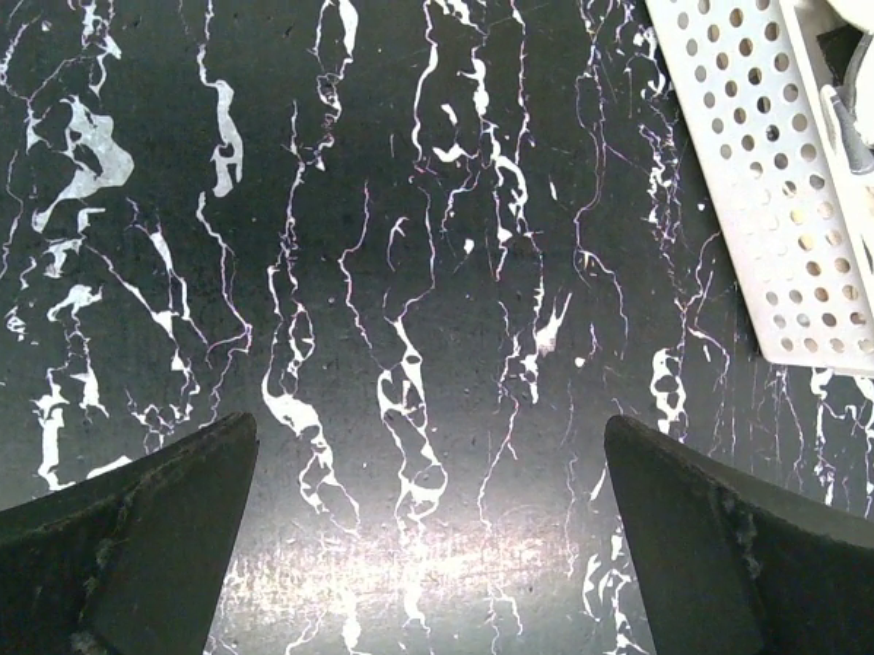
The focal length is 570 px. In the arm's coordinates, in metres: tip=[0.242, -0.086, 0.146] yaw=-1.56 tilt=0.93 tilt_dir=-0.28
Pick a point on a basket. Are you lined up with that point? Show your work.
Basket: pixel (733, 51)
Going straight down, the gripper lands at: (332, 394)
Offset right in the picture ≈ 0.191 m
Offset up in the picture ≈ 0.172 m
Picture right, in the arm's axes = (cos(yaw), sin(yaw)) = (cos(-1.56), sin(-1.56)) = (0.011, -1.000)
Picture up, in the arm's axes = (-sin(yaw), cos(yaw)) = (1.000, 0.011)
Move = offset right * picture right + offset up * picture up = 0.191 * (0.011, -1.000) + 0.172 * (1.000, 0.011) = (0.174, -0.189) m
New position = tip + move = (0.242, -0.086) + (0.174, -0.189) = (0.416, -0.275) m
Length of the move = sqrt(0.174^2 + (-0.189)^2) = 0.257 m
Lined up (within 0.02 m)? 0.257 >= 0.02, so no
